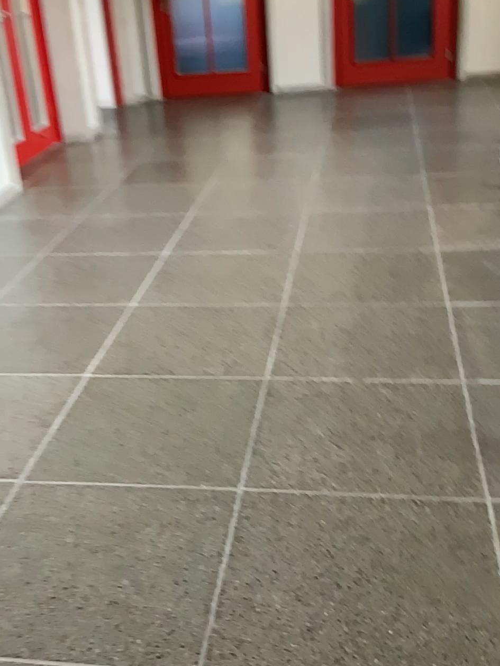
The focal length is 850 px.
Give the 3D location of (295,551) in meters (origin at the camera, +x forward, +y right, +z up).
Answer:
(2.24, 0.12, -0.57)

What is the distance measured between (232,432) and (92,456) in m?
0.45

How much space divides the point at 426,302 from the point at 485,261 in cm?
55

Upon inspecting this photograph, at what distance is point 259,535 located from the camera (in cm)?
231

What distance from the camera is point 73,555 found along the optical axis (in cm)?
228

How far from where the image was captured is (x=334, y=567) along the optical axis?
218 cm

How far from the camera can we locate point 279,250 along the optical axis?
431cm

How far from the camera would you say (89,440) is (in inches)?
110

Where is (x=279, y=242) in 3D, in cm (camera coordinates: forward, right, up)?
(442, 15, 47)

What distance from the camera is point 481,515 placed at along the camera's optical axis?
2.33 metres

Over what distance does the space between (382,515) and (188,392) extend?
938 mm

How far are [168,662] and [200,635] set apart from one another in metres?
0.10

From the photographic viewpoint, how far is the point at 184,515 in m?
2.41

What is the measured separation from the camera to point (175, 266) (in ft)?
13.8

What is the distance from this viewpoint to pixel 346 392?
2.96 meters

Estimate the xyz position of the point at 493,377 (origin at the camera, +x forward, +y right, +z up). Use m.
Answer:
(3.00, 0.85, -0.15)
